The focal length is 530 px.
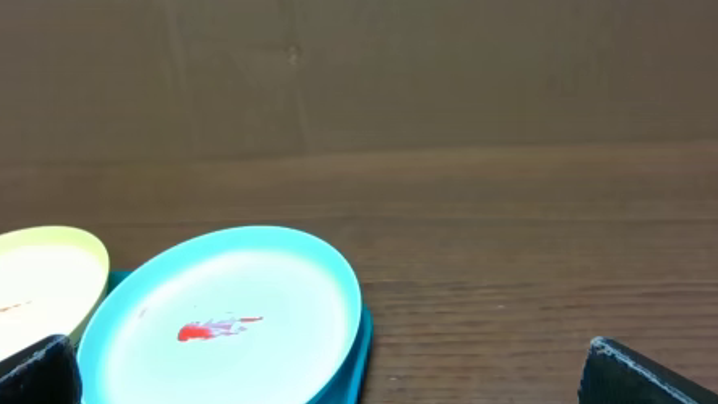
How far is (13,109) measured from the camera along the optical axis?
0.672m

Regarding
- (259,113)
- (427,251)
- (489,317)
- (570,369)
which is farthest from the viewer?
(259,113)

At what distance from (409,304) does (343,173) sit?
0.232m

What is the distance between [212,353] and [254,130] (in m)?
0.358

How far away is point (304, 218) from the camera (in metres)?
0.502

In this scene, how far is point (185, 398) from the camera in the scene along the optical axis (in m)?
0.308

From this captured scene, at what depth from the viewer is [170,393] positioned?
31.1cm

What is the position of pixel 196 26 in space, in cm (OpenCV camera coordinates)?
(-19.0, -20.4, 59.0)

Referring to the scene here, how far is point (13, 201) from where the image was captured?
0.604 metres

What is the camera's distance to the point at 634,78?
553 mm

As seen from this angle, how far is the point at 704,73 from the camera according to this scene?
0.542 meters

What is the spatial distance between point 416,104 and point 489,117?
0.082 meters

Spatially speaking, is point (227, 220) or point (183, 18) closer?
point (227, 220)

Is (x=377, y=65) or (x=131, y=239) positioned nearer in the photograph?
(x=131, y=239)

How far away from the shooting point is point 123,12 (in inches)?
23.32

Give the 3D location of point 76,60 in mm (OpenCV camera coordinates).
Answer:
(-356, -178, 629)

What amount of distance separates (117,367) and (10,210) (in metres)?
0.368

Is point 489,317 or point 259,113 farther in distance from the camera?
point 259,113

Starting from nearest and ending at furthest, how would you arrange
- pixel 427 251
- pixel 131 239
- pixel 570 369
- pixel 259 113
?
pixel 570 369 → pixel 427 251 → pixel 131 239 → pixel 259 113

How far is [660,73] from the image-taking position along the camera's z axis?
1.796ft

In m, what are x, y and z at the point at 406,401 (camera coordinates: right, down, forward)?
(0.027, 0.114, 0.308)

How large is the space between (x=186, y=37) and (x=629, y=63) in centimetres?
48.6

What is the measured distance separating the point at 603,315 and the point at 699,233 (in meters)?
0.134
